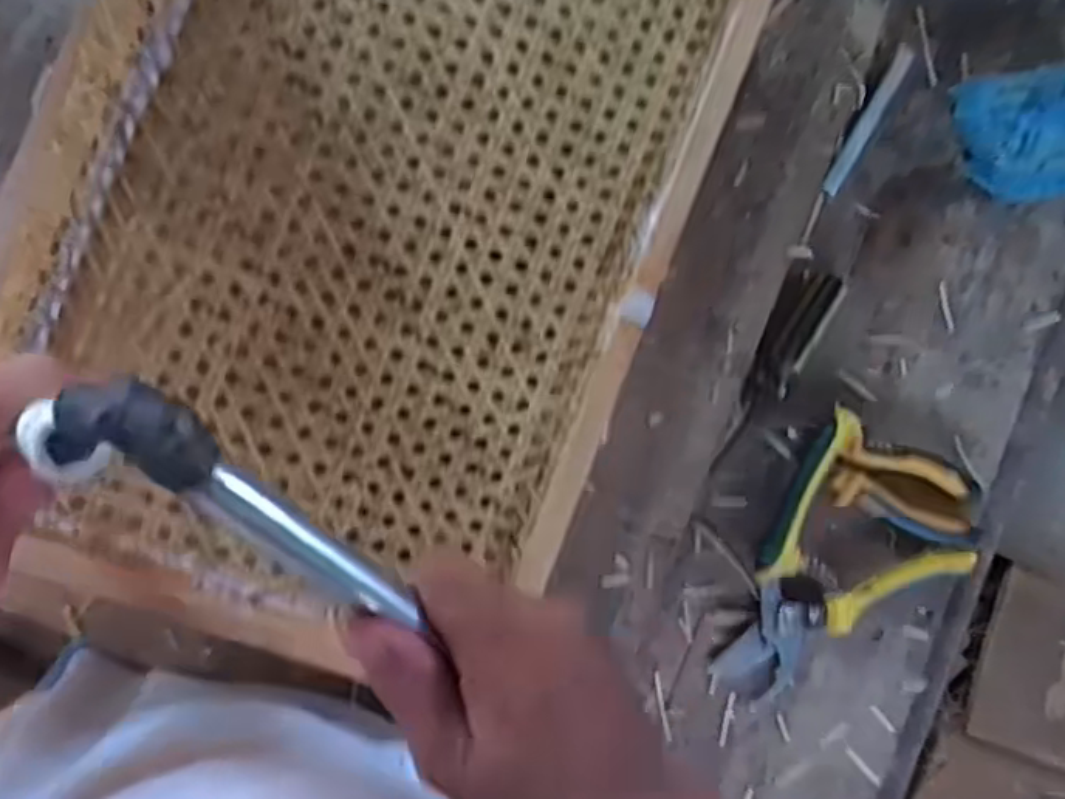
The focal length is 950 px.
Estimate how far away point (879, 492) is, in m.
0.600
